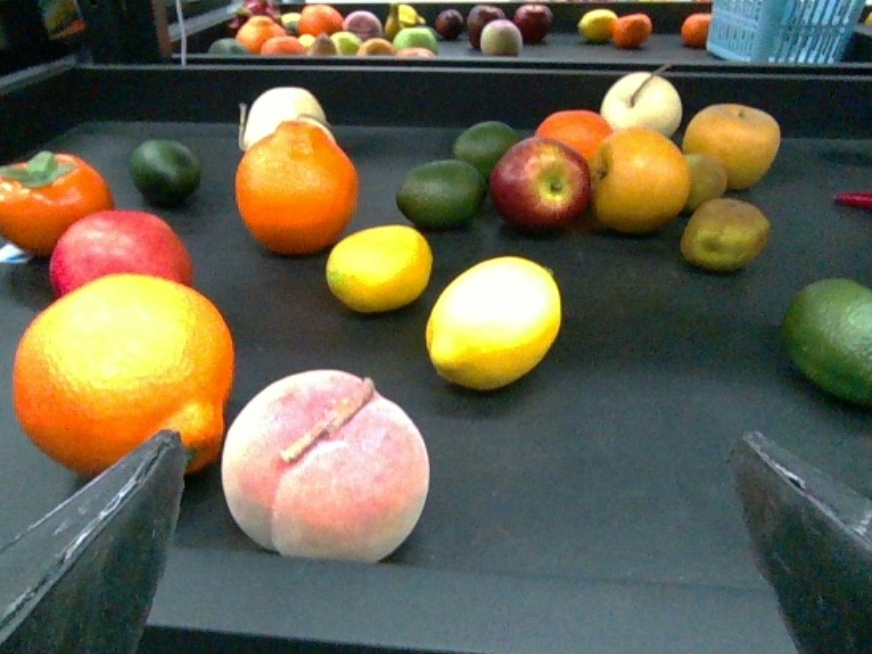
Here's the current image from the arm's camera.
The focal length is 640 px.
**I want to touch the peach seen at column 325, row 465. How should I move, in my own frame?
1. right by 0.04 metres, down by 0.10 metres, forward by 0.10 metres
2. left by 0.04 metres, up by 0.10 metres, forward by 0.10 metres
3. right by 0.04 metres, up by 0.10 metres, forward by 0.10 metres
4. left by 0.04 metres, down by 0.10 metres, forward by 0.10 metres**
4.

**how far forward along the approach axis is the larger lemon seen at column 494, row 322 relative to the finger tips
1. 0.33 metres
2. 0.22 metres**
2.

**how much further does the gripper need to advance to be level with the avocado seen at column 850, row 341
1. 0.10 metres
2. 0.22 metres**
2.

**Sideways adjustment for the avocado seen at column 850, row 341?
1. right by 0.24 metres
2. left by 0.24 metres**
1.

**Find the depth of the smaller lemon seen at column 379, row 268.
1. 0.43 metres
2. 0.21 metres**
1.

**Determine whether the gripper is lined up with the larger lemon seen at column 494, row 322 to a tolerance of 0.05 metres.
1. No
2. Yes**
1.

**Align with the smaller lemon seen at column 379, row 268: left or right?
1. left
2. right**
1.

